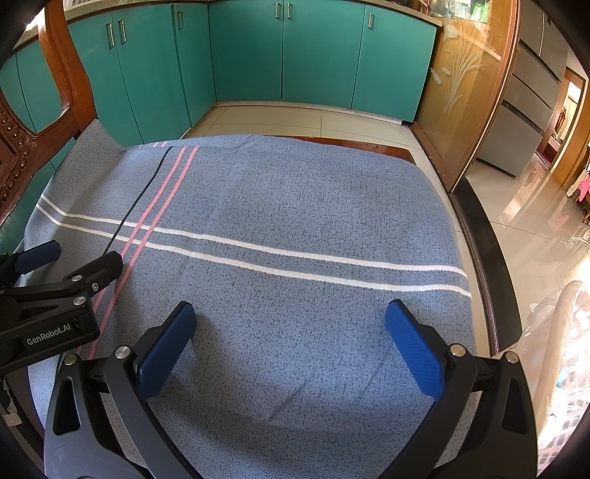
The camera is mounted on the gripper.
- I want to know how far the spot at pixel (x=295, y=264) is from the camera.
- Roughly 13.0 centimetres from the viewpoint.
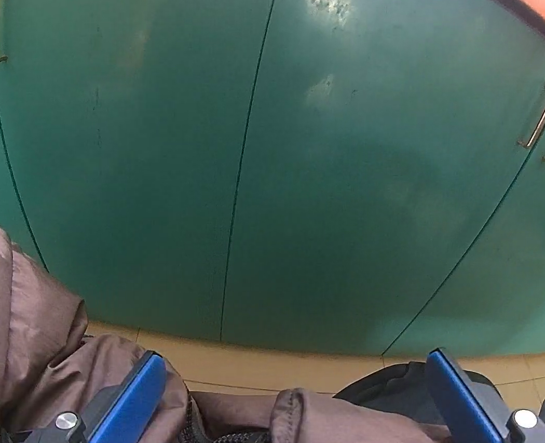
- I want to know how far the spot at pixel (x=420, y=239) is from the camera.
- Roughly 46.4 centimetres from the viewpoint.
